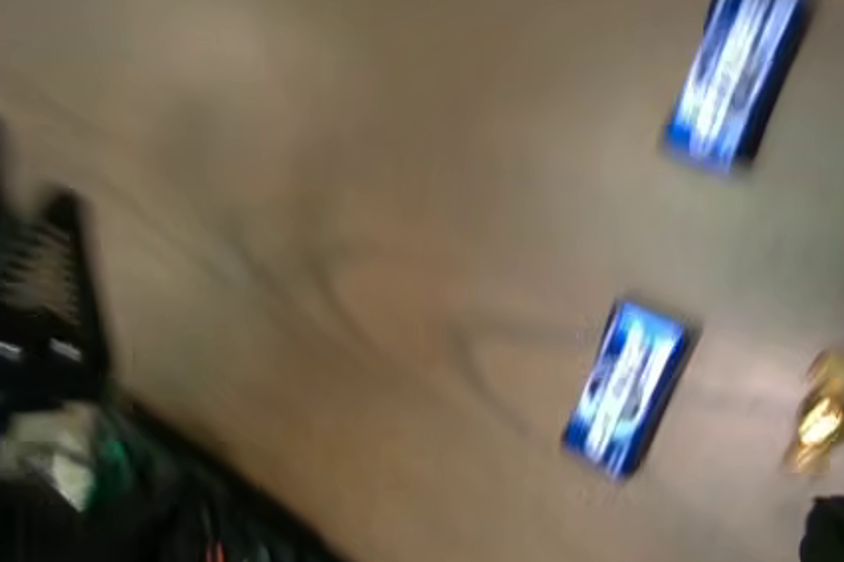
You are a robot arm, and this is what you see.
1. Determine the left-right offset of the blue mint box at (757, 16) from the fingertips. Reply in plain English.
Close to 97 millimeters to the right.
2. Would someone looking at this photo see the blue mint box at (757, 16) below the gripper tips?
No.
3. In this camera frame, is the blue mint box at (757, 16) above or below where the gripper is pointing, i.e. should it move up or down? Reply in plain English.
Up, as the camera sees it.
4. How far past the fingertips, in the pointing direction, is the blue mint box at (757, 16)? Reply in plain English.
216 millimeters forward.
